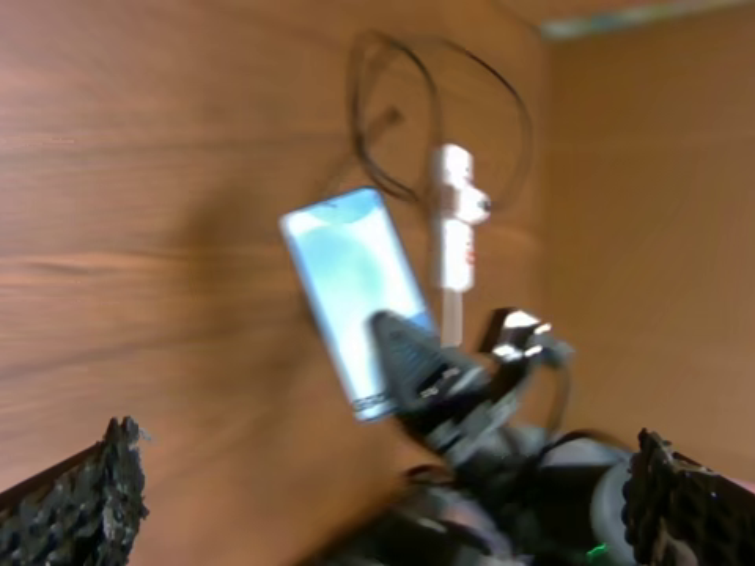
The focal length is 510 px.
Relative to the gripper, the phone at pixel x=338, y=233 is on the left.
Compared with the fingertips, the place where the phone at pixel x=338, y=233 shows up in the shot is higher.
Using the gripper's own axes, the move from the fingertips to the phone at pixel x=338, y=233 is 0.038 m left, 0.058 m down and 0.278 m forward.
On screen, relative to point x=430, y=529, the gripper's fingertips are higher.
